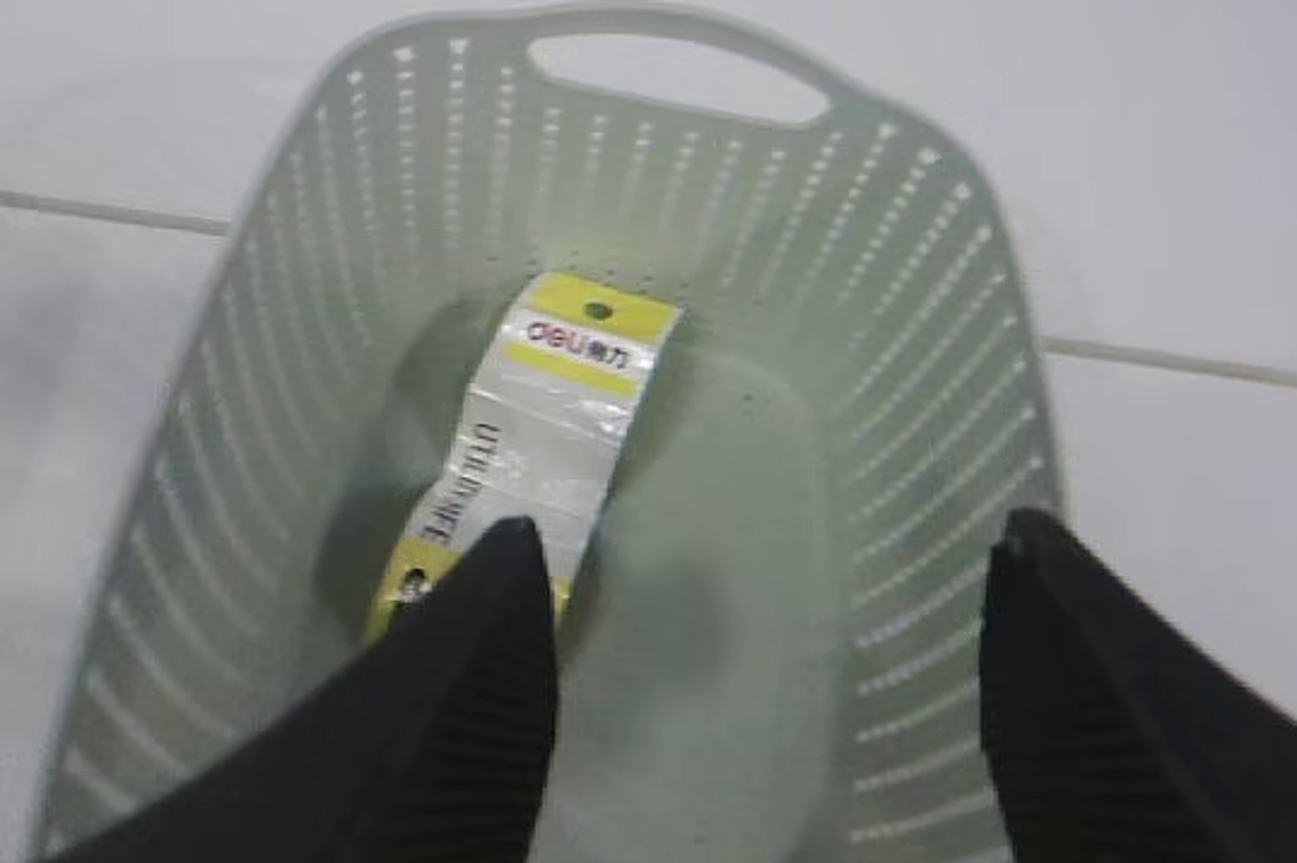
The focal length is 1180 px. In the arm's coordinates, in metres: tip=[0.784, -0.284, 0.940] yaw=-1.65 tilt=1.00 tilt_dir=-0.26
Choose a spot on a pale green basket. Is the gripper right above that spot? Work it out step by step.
Pale green basket: at (943, 324)
Going straight down, the gripper lands at: (551, 803)
Error right in the picture ≈ 0.070 m
Error up in the picture ≈ 0.090 m
Picture right, in the arm's axes = (cos(yaw), sin(yaw)) = (cos(-1.65), sin(-1.65)) = (-0.079, -0.997)
Picture up, in the arm's axes = (-sin(yaw), cos(yaw)) = (0.997, -0.079)
Move = error right × picture right + error up × picture up = 0.070 × (-0.079, -0.997) + 0.090 × (0.997, -0.079) = (0.084, -0.077) m
Goal = tip + move = (0.784, -0.284) + (0.084, -0.077) = (0.868, -0.361) m
Length of the move = √(0.084² + (-0.077)²) = 0.114 m
Lined up (within 0.02 m)? 0.114 ≥ 0.02, so no
